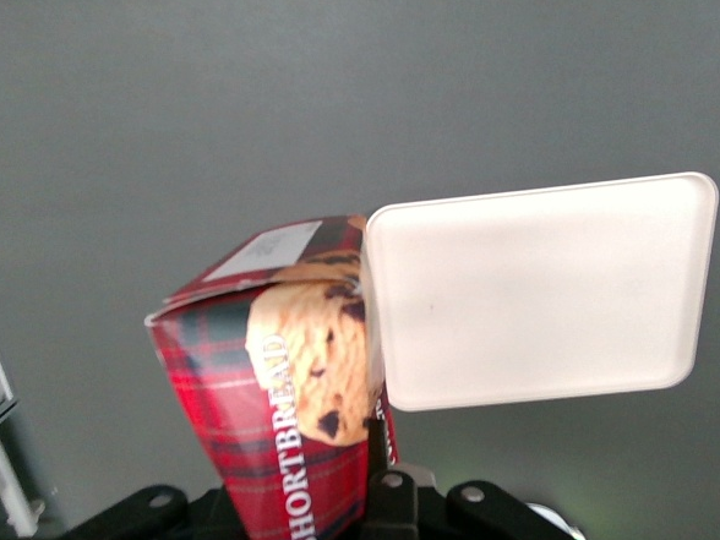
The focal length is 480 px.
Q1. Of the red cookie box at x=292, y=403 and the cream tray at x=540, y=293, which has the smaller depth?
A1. The red cookie box.

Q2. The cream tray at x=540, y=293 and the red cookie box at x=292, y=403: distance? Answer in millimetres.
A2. 524 mm.

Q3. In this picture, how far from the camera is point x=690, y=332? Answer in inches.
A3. 22.1 in.

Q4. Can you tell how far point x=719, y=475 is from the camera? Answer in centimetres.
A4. 63.0 cm.

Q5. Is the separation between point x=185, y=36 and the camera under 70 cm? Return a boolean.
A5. True

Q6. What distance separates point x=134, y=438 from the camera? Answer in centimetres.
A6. 63.0 cm.

